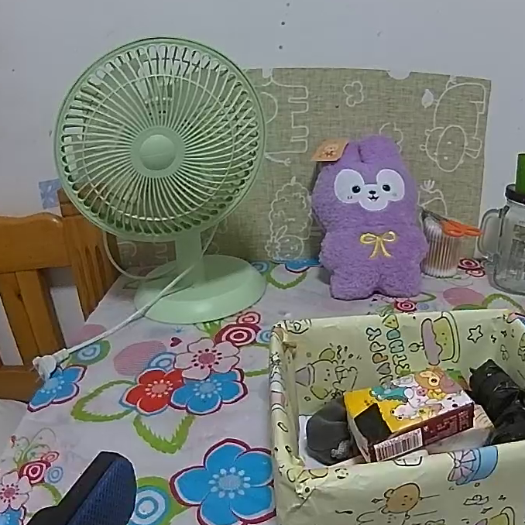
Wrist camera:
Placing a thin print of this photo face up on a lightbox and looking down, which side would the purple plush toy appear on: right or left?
right
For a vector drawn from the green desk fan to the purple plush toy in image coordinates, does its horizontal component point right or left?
right
